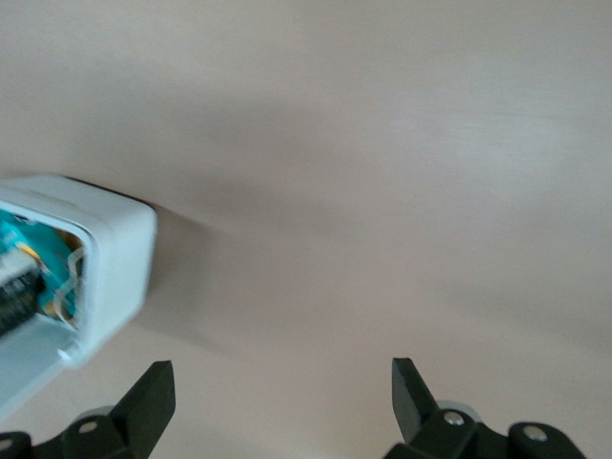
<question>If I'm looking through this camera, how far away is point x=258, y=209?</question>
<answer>Approximately 0.415 metres.</answer>
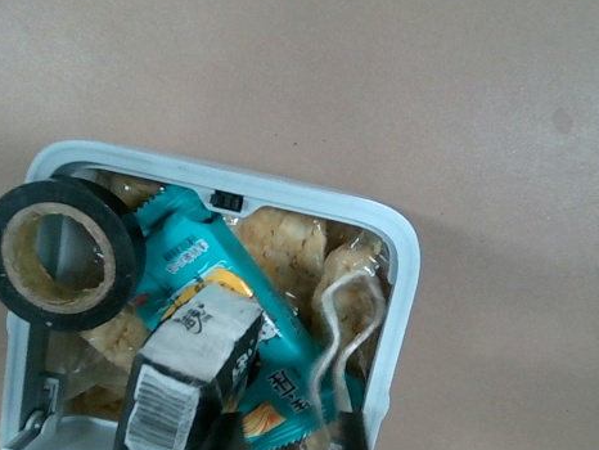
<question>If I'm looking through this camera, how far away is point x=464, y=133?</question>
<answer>Approximately 0.285 metres.</answer>
